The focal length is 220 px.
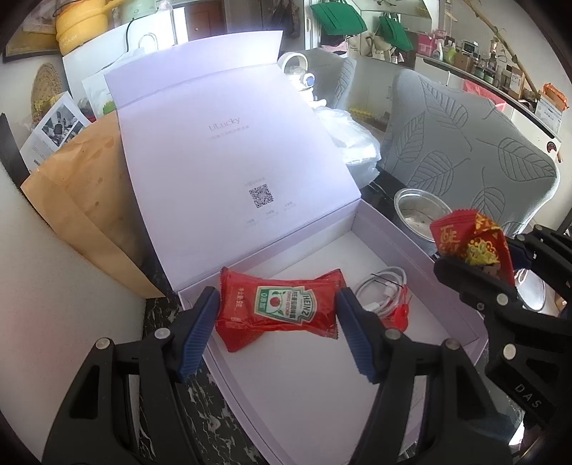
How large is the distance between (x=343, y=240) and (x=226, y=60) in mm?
277

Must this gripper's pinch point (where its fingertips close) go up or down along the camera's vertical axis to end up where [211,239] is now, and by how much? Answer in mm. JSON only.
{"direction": "up", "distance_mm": 26}

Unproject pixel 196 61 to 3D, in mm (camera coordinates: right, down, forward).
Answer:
(-97, -199, 189)

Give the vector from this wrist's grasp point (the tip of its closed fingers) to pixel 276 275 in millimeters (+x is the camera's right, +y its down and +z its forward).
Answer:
(-2, 17, 114)

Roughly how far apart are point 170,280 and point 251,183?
11.8 centimetres

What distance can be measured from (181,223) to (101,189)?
0.331 feet

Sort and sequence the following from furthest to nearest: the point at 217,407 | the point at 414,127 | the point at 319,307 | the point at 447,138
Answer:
the point at 414,127, the point at 447,138, the point at 217,407, the point at 319,307

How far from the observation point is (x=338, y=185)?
23.5cm

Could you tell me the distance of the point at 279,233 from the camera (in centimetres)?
20.9

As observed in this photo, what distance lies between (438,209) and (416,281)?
0.121m

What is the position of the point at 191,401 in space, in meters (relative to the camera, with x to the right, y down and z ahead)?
(-0.085, 0.169, 0.154)

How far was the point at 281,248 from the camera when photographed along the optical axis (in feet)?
0.718

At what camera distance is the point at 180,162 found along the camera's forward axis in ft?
0.629

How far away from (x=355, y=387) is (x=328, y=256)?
155mm

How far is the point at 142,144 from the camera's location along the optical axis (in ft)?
0.600

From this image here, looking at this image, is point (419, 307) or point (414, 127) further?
point (414, 127)

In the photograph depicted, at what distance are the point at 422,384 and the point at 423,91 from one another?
1.765ft

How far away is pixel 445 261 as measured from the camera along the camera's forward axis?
9.3 centimetres

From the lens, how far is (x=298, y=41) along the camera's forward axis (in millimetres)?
1405

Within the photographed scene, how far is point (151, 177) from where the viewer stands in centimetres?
18.2

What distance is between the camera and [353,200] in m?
0.240

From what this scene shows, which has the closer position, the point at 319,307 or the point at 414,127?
the point at 319,307

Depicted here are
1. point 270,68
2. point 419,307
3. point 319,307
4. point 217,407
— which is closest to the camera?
point 319,307

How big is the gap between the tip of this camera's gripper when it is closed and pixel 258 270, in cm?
9.4

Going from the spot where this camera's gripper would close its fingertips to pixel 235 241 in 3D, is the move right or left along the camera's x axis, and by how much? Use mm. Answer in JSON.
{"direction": "left", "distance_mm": 39}

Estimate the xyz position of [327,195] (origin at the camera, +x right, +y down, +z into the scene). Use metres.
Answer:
(0.052, -0.037, 0.229)

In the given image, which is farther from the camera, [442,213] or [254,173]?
[442,213]
